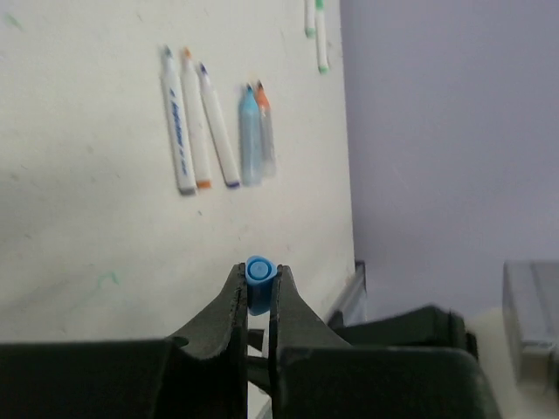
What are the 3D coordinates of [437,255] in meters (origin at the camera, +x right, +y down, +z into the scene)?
(0.321, 0.091, 0.716)

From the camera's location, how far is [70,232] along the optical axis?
0.194m

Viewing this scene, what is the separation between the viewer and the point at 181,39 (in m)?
0.271

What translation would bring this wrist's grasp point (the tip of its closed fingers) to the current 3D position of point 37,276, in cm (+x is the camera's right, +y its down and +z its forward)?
(-12.3, 1.0, 3.0)

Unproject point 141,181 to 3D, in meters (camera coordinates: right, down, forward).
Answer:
(-0.101, -0.022, 0.238)

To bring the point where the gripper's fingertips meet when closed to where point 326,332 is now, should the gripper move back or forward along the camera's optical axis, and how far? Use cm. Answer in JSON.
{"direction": "back", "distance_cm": 7.0}

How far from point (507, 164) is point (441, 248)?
20.3 centimetres

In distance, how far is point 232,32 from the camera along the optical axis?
33.2 centimetres

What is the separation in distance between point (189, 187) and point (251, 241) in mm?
120

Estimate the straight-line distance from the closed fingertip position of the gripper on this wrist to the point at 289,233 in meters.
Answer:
0.306

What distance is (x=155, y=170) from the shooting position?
25.0cm

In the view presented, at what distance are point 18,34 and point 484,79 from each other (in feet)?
2.189

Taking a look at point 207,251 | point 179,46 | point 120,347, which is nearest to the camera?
point 120,347

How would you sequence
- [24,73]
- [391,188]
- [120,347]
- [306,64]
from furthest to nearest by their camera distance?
[391,188]
[306,64]
[24,73]
[120,347]

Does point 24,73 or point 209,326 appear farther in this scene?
point 24,73

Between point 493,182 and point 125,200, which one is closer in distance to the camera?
point 125,200

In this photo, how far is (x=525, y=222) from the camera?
2.059 feet

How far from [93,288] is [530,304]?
22.6 cm

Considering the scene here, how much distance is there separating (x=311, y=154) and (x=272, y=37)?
174 mm

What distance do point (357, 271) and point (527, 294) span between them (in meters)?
0.646

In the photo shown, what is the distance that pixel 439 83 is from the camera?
63.2cm

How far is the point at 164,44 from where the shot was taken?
255 mm

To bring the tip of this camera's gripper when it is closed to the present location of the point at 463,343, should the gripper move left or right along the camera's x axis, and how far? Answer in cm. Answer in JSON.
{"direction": "right", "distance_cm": 9.8}

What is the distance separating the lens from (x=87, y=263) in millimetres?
203

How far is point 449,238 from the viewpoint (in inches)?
27.40

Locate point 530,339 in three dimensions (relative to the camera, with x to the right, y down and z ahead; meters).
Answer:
(0.088, 0.046, 0.121)

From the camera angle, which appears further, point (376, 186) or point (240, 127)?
point (376, 186)
